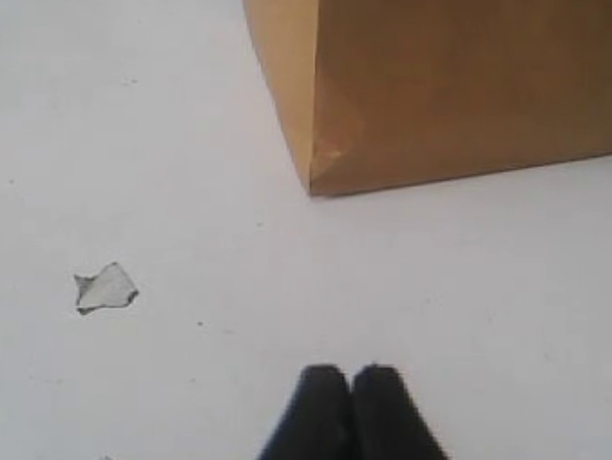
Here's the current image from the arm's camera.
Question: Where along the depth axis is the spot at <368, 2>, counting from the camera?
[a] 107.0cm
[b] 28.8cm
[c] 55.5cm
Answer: [b]

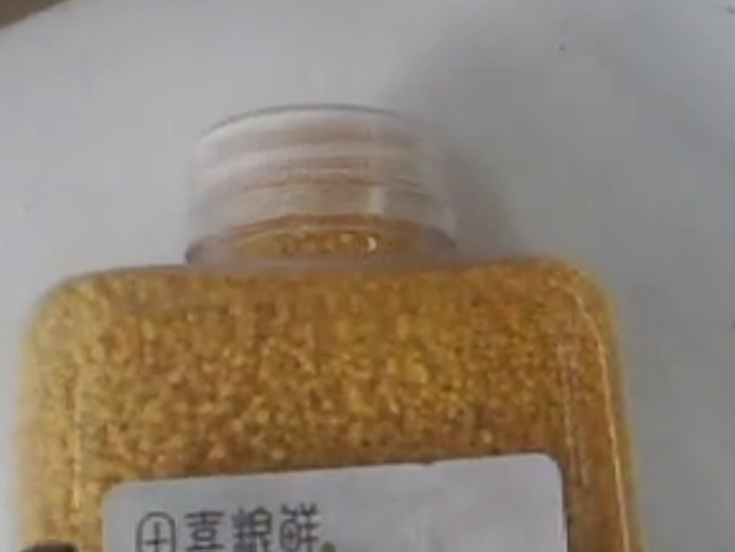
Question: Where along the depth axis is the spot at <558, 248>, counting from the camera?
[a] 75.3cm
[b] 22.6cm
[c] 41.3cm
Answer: [b]

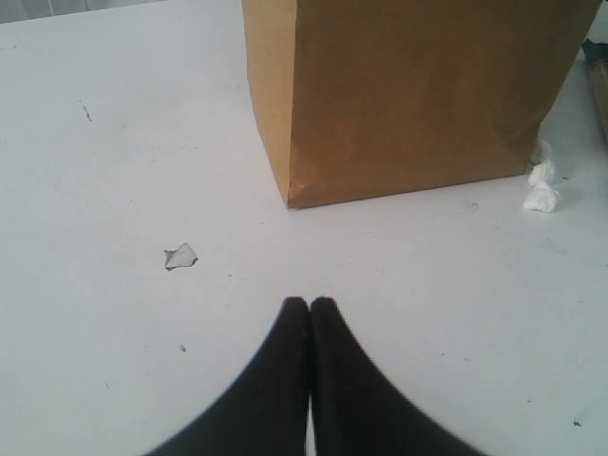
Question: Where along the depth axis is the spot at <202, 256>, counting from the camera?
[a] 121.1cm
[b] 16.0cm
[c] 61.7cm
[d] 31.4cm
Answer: [d]

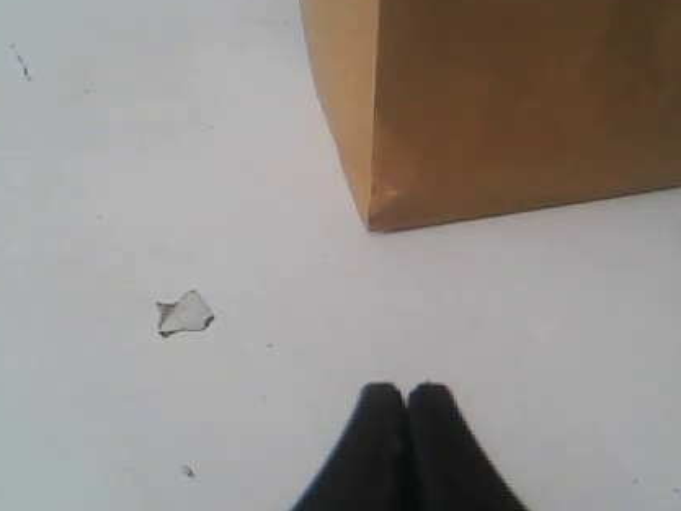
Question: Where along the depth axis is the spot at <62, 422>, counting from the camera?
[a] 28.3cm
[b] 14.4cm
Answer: [a]

